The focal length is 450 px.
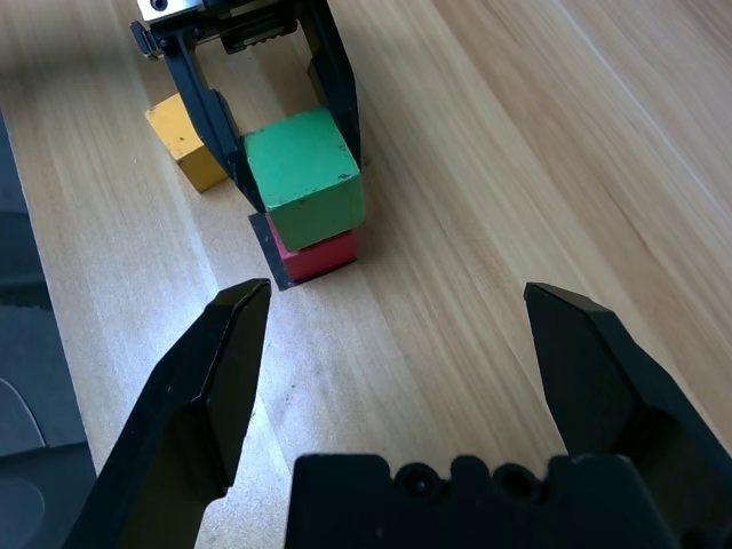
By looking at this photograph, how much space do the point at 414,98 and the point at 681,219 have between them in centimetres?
18.6

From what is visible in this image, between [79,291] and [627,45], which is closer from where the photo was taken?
[79,291]

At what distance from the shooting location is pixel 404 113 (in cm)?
30.5

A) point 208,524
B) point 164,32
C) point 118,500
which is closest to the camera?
point 118,500

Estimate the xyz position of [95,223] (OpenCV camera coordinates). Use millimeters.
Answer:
(-163, -30, 275)

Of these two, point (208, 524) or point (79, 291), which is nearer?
point (208, 524)

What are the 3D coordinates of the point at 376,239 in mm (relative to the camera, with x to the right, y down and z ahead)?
(9, -20, 274)

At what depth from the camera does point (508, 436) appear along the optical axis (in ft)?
0.778

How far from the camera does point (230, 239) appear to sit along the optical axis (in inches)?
10.74

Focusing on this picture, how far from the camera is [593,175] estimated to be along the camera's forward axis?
0.952ft

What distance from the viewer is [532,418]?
0.788 feet

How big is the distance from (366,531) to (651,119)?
346mm

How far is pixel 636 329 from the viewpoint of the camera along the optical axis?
25.5cm

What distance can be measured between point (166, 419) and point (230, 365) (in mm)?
20

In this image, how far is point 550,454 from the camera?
9.21 inches

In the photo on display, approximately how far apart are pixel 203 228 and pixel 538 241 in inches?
8.02

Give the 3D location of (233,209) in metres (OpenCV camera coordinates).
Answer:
(-0.079, -0.039, 0.280)

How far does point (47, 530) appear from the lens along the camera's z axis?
1.061ft

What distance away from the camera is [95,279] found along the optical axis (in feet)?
0.862

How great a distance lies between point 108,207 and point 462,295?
0.223m

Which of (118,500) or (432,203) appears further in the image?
(432,203)

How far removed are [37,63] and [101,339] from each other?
21.1cm

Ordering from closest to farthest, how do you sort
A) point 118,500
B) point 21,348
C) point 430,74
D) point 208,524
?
point 118,500 < point 208,524 < point 430,74 < point 21,348
